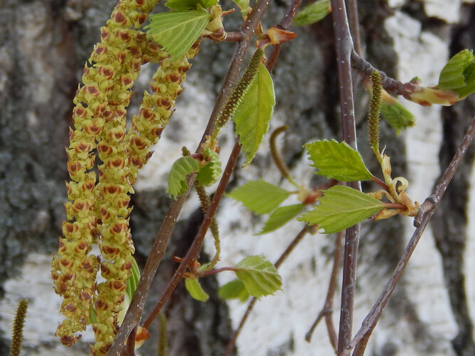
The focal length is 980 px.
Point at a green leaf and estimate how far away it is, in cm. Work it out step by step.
Position in the image: (255, 113)
Opposite edges: (244, 164), (264, 64)
Apparent size = √((264 - 244)² + (164 - 64)²) = 102 px
Real size ≈ 1.6 cm
Distance from the camera = focal length × real size / apparent size = 980 × 1.6 / 102 = 15.4 cm
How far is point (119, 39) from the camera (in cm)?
14.5
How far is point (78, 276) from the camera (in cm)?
15.4
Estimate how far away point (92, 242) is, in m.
0.16
